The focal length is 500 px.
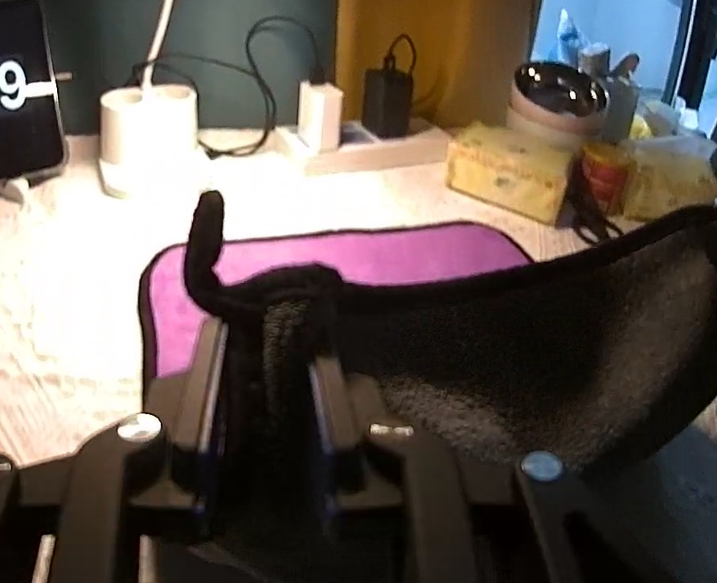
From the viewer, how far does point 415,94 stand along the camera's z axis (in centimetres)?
55.4

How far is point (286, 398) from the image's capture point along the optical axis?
0.112 metres

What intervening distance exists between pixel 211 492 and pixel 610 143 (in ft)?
1.804

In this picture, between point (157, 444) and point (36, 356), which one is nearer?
point (157, 444)

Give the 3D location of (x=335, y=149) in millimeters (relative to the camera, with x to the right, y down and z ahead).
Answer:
(-20, -138, 465)

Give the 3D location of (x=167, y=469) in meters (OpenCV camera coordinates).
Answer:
(-0.030, 0.031, 0.074)

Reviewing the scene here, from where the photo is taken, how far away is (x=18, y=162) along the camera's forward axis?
0.348m

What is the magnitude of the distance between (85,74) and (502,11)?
47.1 cm

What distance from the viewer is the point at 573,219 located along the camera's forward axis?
1.523 ft

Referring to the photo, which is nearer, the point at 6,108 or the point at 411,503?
the point at 411,503

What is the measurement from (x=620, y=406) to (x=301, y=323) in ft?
0.372

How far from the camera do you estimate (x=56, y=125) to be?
0.366 meters

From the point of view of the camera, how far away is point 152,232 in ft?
1.152

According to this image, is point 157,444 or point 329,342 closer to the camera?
point 157,444

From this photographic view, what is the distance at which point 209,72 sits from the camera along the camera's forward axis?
0.443 meters

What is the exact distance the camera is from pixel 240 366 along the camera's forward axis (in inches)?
4.49

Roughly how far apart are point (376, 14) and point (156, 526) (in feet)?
1.752
